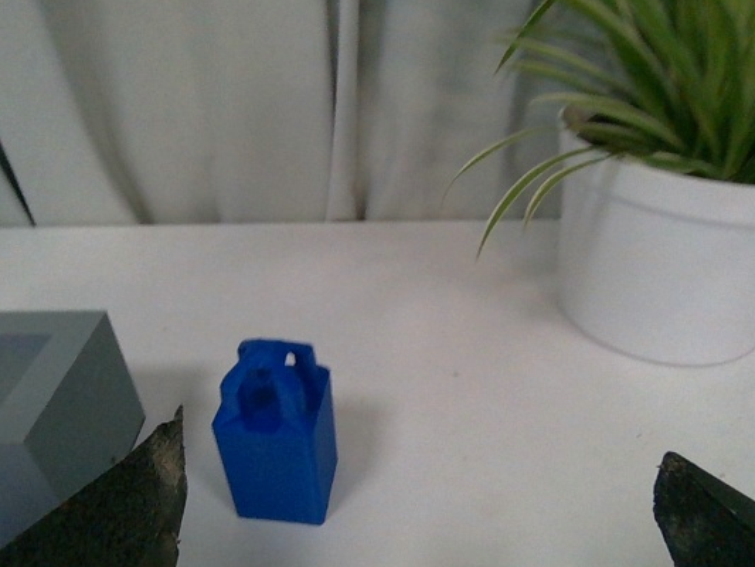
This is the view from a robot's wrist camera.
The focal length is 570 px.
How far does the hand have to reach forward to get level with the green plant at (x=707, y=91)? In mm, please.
262 millimetres

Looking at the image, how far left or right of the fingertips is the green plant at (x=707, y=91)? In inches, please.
Right: 7.2 inches

